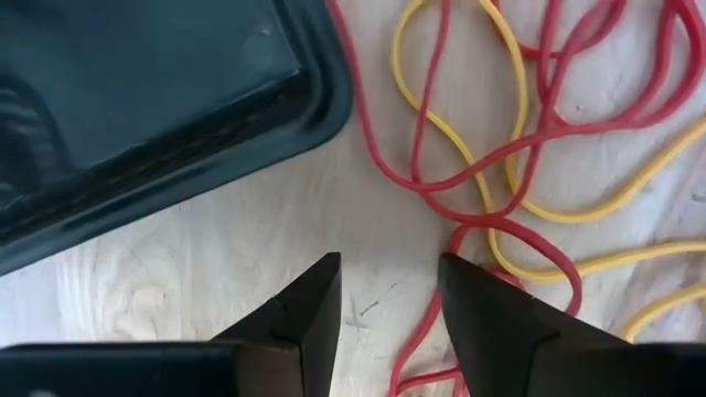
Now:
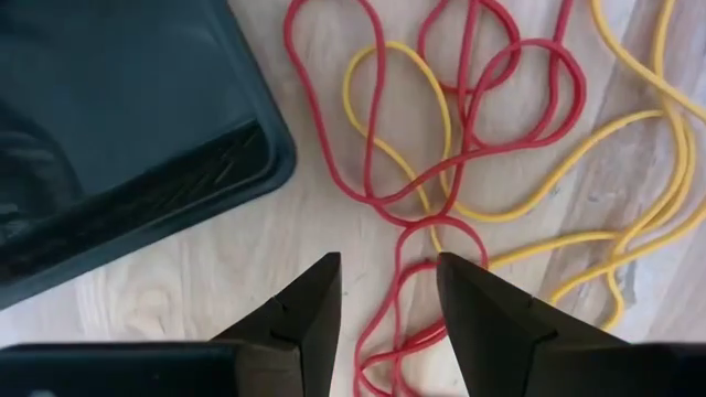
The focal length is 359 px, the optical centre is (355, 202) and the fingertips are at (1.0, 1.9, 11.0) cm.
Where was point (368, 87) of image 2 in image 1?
[425, 48]
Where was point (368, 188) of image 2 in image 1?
[415, 170]
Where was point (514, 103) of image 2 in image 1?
[608, 71]
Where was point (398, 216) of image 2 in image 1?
[450, 208]
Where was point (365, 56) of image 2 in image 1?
[424, 7]
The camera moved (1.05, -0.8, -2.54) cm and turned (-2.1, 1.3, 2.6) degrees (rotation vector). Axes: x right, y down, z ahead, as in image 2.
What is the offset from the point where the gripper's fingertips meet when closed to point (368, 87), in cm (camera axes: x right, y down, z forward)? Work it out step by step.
Same point in image 1: (425, 48)
Lens distortion: small
Corrected for the turn = (425, 48) rotated by (2.1, -1.3, -2.6) degrees = (410, 30)
Disparity in y = 30 − 87 = -57 px
Pixels from centre = 30 − 202 = -172 px
Depth = (focal length × move down − pixels from centre × move ahead) ÷ disparity = (359 × (-0.8) − (-172) × (-2.54)) ÷ (-57) = (-287.2 − 436.88) ÷ (-57) = -724.08 ÷ (-57) = 12.7 cm
Right of the camera = (x − centre x) × depth ÷ focal length = (368 − 355) × 12.7 ÷ 359 = 0.5 cm
Down from the camera = (y − centre y) × depth ÷ focal length = (87 − 202) × 12.7 ÷ 359 = -4.1 cm
From the fingertips = (right, down, depth) − fingertips = (0.5, -4.1, 12.7) − (1.0, 1.9, 11.0) = (-0.5, -6.0, 1.7) cm
Is that point where the fingertips would close? no
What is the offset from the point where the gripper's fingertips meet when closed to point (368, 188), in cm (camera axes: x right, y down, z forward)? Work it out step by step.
Same point in image 1: (415, 170)
Lens distortion: small
Corrected for the turn = (415, 170) rotated by (2.1, -1.3, -2.6) degrees = (405, 154)
Disparity in x = 405 − 368 = 37 px
Pixels from centre = 405 − 355 = 50 px
Depth = (focal length × move right − pixels from centre × move ahead) ÷ disparity = (359 × 1.05 − 50 × (-2.54)) ÷ 37 = (376.95 − (-127)) ÷ 37 = 503.95 ÷ 37 = 13.6 cm
Right of the camera = (x − centre x) × depth ÷ focal length = (368 − 355) × 13.6 ÷ 359 = 0.5 cm
Down from the camera = (y − centre y) × depth ÷ focal length = (188 − 202) × 13.6 ÷ 359 = -0.5 cm
From the fingertips = (right, down, depth) − fingertips = (0.5, -0.5, 13.6) − (1.0, 1.9, 11.0) = (-0.5, -2.4, 2.6) cm
Is that point where the fingertips would close? no
